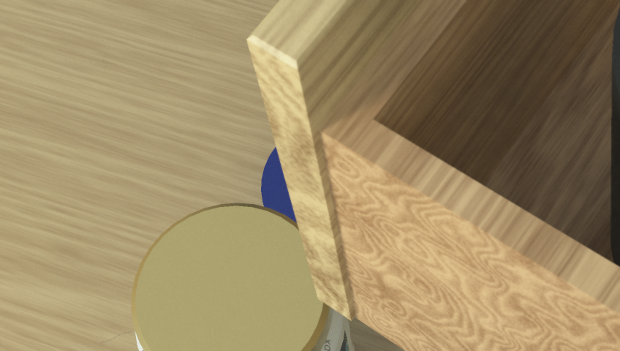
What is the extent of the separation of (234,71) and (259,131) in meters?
0.036

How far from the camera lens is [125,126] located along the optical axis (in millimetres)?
585

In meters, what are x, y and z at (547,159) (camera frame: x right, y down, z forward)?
(0.071, -0.005, 0.365)

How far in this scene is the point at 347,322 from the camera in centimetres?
44.2

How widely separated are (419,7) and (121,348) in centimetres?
32.0

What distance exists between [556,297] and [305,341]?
0.554ft

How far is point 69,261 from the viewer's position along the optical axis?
1.830ft

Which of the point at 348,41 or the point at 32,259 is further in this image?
the point at 32,259

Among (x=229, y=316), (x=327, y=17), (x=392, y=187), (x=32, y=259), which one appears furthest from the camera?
(x=32, y=259)

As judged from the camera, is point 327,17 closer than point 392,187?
Yes

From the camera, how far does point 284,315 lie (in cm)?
40.1

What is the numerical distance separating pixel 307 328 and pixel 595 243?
10.0 cm

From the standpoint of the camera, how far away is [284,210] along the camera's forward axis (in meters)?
0.537

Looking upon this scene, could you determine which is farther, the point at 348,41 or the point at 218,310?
the point at 218,310

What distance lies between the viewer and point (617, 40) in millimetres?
262

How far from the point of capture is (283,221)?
416 millimetres

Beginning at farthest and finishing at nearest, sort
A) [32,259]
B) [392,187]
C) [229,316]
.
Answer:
[32,259] > [229,316] > [392,187]

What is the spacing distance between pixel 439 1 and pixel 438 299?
73 millimetres

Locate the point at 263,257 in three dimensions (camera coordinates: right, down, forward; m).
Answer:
(-0.016, 0.027, 0.411)

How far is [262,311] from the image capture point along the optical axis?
40.3cm

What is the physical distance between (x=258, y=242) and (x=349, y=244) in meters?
0.119

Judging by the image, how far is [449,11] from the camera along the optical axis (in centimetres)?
25.6

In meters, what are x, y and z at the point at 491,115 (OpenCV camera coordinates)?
(0.049, -0.016, 0.327)
